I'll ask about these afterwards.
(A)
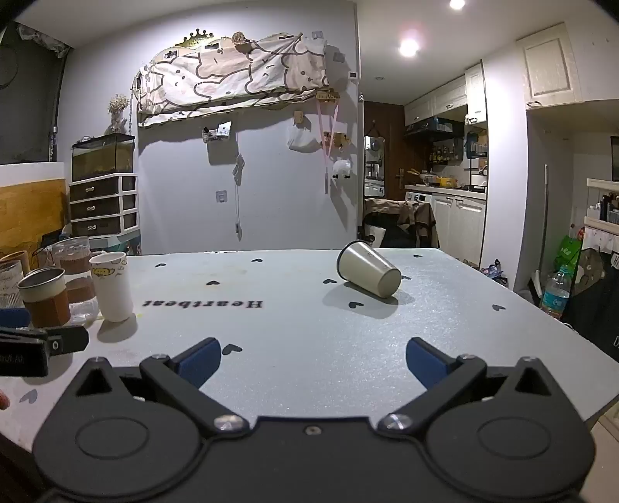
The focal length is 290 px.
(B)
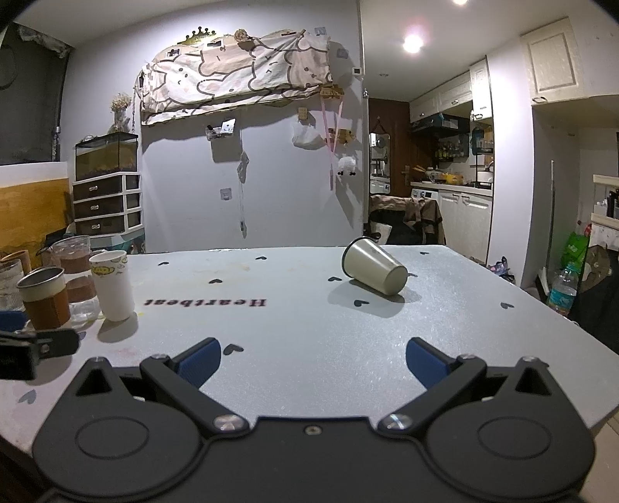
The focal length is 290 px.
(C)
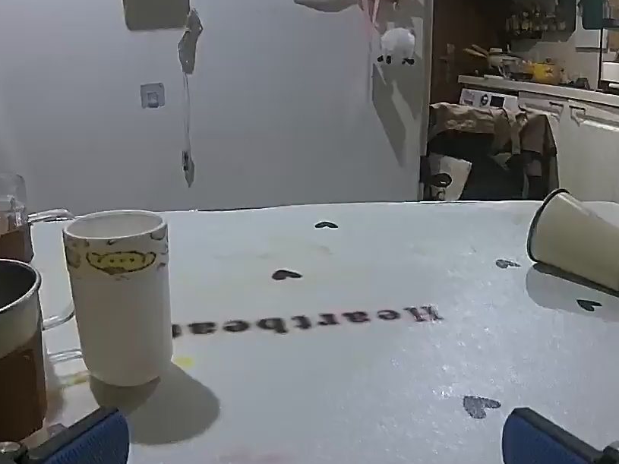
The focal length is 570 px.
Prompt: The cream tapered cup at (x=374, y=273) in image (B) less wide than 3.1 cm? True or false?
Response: False

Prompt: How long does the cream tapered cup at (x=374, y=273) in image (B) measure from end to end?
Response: ~12.5 cm

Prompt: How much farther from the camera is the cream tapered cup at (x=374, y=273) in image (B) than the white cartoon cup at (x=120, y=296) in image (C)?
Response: 16.0 cm

